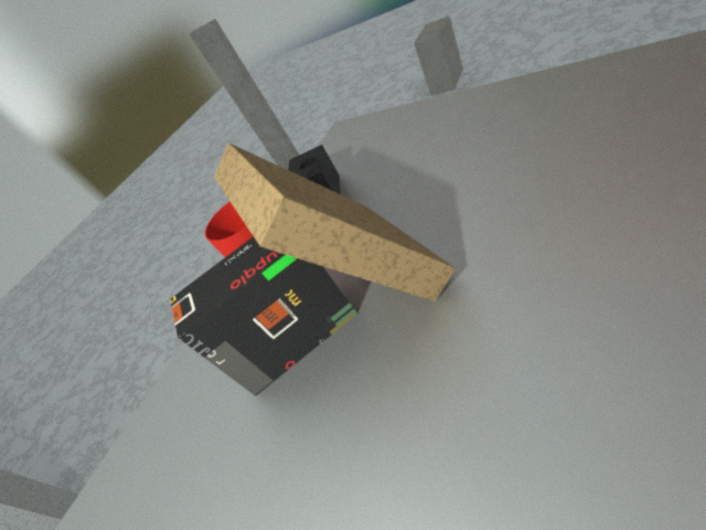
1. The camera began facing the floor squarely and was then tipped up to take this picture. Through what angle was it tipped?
51°.
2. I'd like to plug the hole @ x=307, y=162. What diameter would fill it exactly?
2 centimetres.
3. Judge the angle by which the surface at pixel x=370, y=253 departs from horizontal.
90°.
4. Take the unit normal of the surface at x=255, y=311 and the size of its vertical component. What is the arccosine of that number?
90°.
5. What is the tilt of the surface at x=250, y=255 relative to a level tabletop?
0°.
